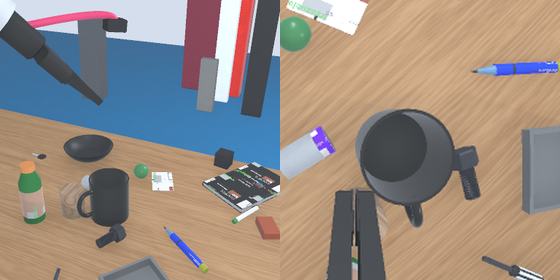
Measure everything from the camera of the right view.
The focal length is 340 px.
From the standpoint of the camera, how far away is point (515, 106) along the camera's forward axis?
427 mm

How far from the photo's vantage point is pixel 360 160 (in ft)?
0.96

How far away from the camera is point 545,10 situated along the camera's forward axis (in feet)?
1.41

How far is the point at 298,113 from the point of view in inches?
14.40

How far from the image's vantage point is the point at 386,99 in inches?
15.27

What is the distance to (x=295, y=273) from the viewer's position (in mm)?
380

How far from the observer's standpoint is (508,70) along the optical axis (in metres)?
0.41
